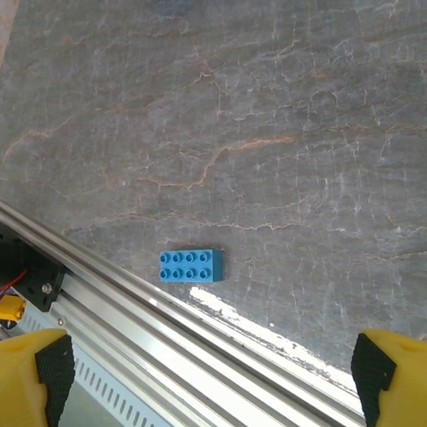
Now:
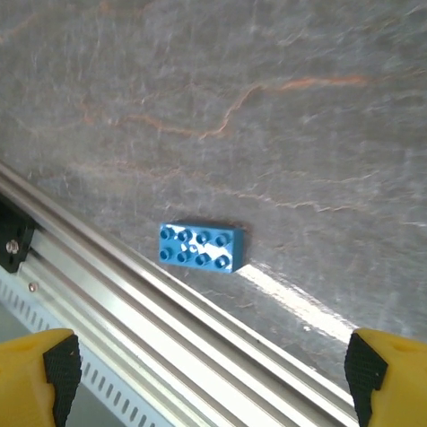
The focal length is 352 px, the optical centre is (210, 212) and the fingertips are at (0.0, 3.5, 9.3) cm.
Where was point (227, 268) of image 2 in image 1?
[209, 278]
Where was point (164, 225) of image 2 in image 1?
[163, 252]
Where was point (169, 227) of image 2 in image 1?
[167, 252]
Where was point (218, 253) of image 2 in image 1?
[202, 267]
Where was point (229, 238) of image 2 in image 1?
[209, 254]
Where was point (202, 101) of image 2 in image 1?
[188, 162]
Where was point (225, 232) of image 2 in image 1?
[206, 251]
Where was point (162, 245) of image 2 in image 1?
[162, 267]
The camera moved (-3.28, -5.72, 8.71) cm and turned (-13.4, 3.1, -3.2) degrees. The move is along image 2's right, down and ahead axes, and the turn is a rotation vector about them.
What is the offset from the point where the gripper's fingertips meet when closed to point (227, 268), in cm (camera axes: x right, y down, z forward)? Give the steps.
In image 1: (209, 278)
Lens distortion: small
Corrected for the turn = (209, 278) rotated by (13.4, -3.1, 3.2) degrees = (189, 194)
Shift in y = 194 − 268 = -74 px
Pixels from centre = 194 − 212 = -18 px
Depth = (focal length × move down − pixels from centre × move ahead) / shift = (352 × (-5.72) − (-18) × 8.71) / (-74) = (-2013.44 − (-156.78)) / (-74) = -1856.66 / (-74) = 25.1 cm
Right of the camera = (x − centre x) × depth / focal length = (227 − 210) × 25.1 / 352 = 1.2 cm
Down from the camera = (y − centre y) × depth / focal length = (268 − 212) × 25.1 / 352 = 4.0 cm
Offset = (right, down, depth) − fingertips = (1.2, 4.0, 25.1) − (0.0, 3.5, 9.3) = (1.2, 0.5, 15.8) cm
Between the fingers? no
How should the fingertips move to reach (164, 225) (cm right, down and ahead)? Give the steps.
In image 1: (163, 252)
Lens distortion: small
Corrected for the turn = (163, 252) rotated by (13.4, -3.1, 3.2) degrees = (143, 166)
Shift in y = 166 − 225 = -59 px
Pixels from centre = 166 − 212 = -46 px
Depth = (focal length × move down − pixels from centre × move ahead) / shift = (352 × (-5.72) − (-46) × 8.71) / (-59) = (-2013.44 − (-400.66)) / (-59) = -1612.78 / (-59) = 27.3 cm
Right of the camera = (x − centre x) × depth / focal length = (164 − 210) × 27.3 / 352 = -3.6 cm
Down from the camera = (y − centre y) × depth / focal length = (225 − 212) × 27.3 / 352 = 1.0 cm
Offset = (right, down, depth) − fingertips = (-3.6, 1.0, 27.3) − (0.0, 3.5, 9.3) = (-3.6, -2.5, 18.0) cm
Between the fingers? no
